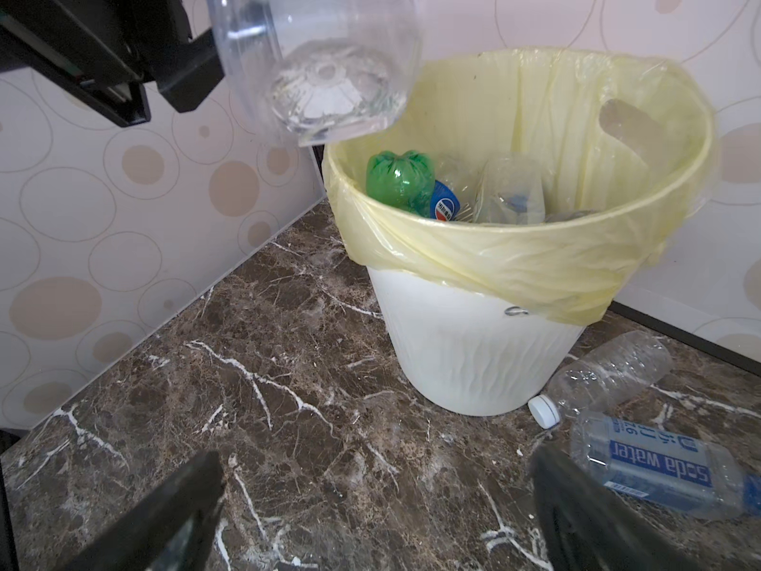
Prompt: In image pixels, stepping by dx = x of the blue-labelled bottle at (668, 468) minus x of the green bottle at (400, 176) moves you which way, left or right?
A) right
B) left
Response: A)

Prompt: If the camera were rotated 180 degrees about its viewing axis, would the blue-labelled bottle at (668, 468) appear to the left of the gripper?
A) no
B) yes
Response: B)

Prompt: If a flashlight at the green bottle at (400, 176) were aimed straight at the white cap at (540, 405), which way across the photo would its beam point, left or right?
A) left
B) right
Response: B)

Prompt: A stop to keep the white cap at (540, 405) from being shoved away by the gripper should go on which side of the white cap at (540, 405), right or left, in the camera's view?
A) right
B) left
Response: A)

